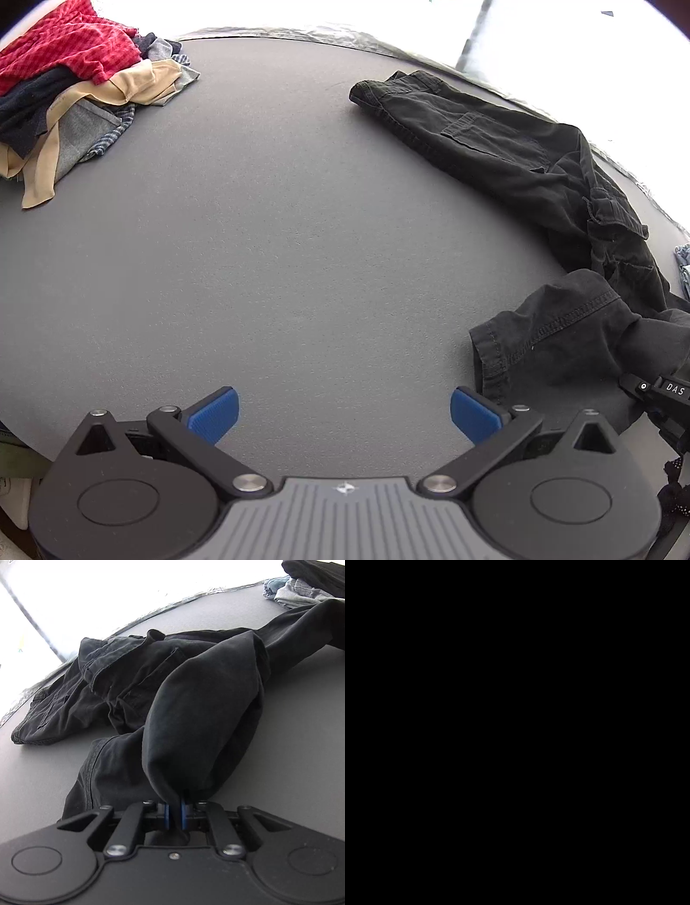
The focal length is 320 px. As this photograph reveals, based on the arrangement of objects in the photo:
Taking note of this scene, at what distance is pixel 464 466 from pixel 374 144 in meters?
0.35

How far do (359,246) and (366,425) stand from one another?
0.15 m

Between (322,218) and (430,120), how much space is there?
19.6cm

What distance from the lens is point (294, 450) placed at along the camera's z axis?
203 millimetres

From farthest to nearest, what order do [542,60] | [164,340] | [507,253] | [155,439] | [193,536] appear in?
[542,60] > [507,253] > [164,340] > [155,439] > [193,536]

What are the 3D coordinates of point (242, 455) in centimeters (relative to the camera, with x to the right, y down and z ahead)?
(-7.8, 10.4, 19.6)

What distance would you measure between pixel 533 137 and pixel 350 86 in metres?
0.27

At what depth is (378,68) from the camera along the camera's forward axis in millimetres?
426

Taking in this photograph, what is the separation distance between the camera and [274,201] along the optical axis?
0.28 metres

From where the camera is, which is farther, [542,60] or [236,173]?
[542,60]

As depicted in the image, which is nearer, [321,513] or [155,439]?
[321,513]

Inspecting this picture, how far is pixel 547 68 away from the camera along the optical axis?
1.505ft

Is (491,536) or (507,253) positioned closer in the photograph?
(491,536)

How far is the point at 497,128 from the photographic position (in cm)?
36.0

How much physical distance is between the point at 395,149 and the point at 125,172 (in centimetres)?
31.3

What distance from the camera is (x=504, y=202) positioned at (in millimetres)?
326

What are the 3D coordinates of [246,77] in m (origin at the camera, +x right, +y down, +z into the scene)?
(-0.161, -0.339, 0.368)

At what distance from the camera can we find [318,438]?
0.685 ft

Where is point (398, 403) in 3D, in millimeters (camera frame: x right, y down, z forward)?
(32, 73, 227)

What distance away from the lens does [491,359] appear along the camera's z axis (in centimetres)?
22.6

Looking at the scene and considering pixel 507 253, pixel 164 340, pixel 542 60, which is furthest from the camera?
pixel 542 60

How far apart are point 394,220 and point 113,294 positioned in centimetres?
26.6

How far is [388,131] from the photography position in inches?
13.65
